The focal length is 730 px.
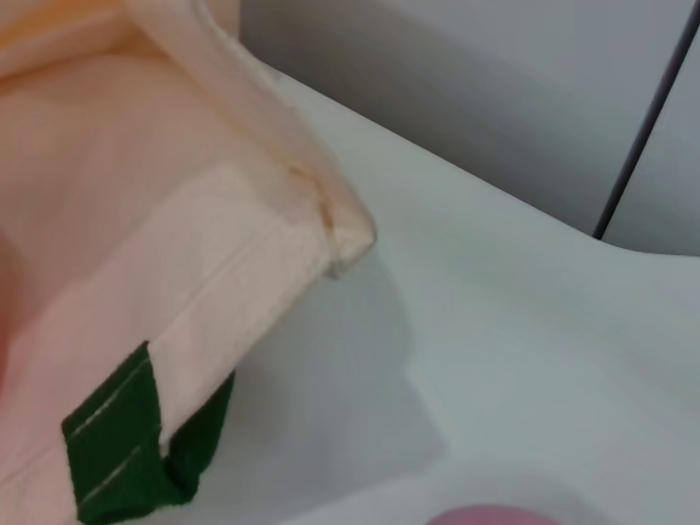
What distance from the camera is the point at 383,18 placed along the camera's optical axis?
12.95 inches

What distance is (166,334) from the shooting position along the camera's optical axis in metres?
0.20

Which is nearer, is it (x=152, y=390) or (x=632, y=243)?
(x=152, y=390)

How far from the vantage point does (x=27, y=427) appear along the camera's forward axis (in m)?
0.24

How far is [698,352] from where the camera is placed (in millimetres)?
257

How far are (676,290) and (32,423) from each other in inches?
9.02

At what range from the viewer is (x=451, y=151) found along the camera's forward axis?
0.36 m

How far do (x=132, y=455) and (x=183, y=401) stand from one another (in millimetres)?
21

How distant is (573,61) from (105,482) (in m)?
0.22

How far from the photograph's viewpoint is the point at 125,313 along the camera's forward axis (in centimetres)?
22.8

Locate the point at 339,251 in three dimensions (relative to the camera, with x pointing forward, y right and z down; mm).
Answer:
(166, -2, -3)

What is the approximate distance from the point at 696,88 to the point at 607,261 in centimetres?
6.8

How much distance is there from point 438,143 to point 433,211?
0.242ft

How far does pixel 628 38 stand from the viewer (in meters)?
0.26

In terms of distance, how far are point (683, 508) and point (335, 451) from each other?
0.11 m

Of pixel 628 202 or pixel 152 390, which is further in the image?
pixel 628 202

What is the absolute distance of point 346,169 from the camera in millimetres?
308

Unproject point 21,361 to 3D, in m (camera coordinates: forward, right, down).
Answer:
(0.250, -0.111, 0.033)

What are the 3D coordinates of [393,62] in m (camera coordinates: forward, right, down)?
(0.342, 0.020, -0.093)

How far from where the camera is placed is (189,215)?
0.22 metres
